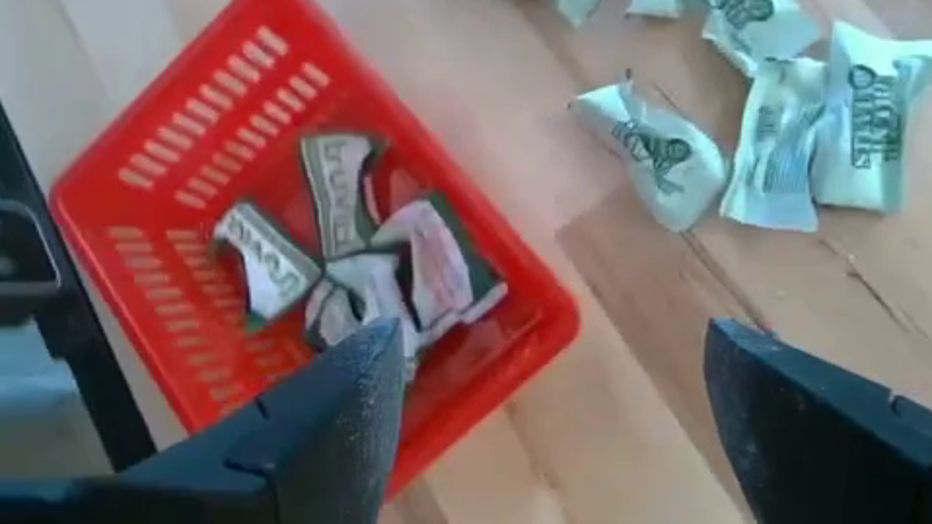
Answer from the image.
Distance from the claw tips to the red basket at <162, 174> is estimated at 18.5 centimeters.
